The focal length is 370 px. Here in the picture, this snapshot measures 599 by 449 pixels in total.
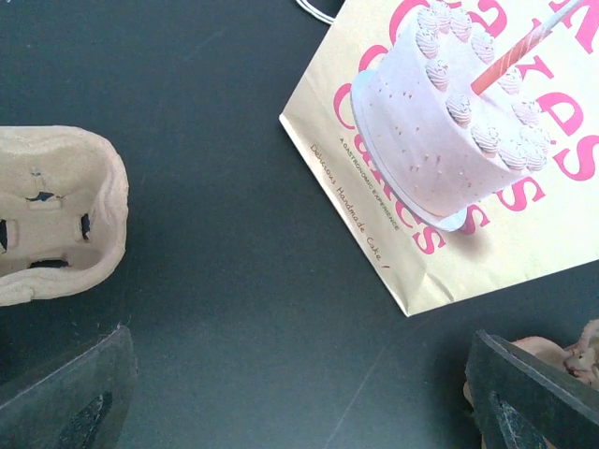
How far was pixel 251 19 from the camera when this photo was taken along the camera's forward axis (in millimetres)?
375

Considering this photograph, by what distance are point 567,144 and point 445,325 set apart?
192mm

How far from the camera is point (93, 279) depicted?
20.0 centimetres

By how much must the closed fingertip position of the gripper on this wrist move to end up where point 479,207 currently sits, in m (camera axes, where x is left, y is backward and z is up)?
(-0.104, -0.118, 0.045)

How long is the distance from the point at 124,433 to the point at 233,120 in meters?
0.24

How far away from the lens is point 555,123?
168 mm

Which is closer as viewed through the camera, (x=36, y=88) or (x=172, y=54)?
(x=36, y=88)

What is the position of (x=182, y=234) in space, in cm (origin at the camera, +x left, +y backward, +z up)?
(8.7, -27.0, -0.6)

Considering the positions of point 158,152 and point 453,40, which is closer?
point 453,40

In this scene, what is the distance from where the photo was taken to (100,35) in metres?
0.31

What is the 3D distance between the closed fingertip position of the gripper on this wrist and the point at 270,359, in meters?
0.17

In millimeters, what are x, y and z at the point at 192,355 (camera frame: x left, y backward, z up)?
(72, -242, -86)

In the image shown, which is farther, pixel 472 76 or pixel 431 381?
pixel 431 381

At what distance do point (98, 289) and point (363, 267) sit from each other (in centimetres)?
19.8

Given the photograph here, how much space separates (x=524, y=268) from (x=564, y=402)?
0.17 meters

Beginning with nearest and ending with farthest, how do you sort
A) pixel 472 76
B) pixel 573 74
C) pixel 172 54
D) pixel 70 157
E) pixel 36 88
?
1. pixel 573 74
2. pixel 472 76
3. pixel 70 157
4. pixel 36 88
5. pixel 172 54

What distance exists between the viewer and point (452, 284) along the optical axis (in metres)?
0.25

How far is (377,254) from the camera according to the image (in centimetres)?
29.8

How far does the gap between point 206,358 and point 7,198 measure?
165mm

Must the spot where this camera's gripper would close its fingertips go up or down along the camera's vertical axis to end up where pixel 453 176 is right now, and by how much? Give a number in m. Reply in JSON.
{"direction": "up", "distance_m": 0.063}

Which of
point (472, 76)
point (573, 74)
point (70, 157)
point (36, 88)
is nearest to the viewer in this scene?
point (573, 74)

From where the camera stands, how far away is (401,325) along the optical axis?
302 millimetres

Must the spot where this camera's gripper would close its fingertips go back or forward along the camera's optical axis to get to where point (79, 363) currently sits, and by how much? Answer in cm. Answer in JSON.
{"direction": "back", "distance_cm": 2.3}

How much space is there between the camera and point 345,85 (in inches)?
10.01

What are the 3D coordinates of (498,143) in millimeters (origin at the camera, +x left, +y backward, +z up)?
(-103, -189, 43)

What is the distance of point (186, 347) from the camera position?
9.56 inches

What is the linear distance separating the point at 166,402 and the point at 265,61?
307mm
